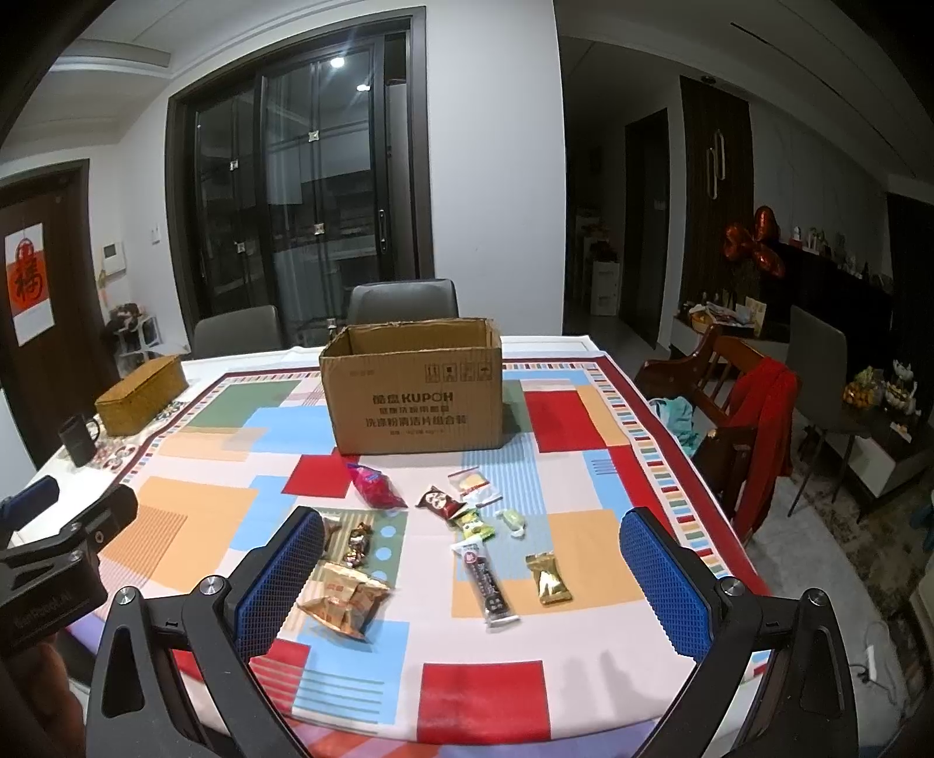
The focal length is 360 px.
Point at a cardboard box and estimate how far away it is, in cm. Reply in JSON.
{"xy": [420, 385], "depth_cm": 44.5}
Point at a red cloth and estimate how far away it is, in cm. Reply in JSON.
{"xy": [763, 396], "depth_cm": 57.6}
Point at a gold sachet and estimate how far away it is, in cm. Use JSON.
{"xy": [543, 564], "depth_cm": 32.4}
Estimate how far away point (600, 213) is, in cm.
358.3
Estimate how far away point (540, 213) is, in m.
1.418
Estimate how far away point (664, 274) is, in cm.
253.1
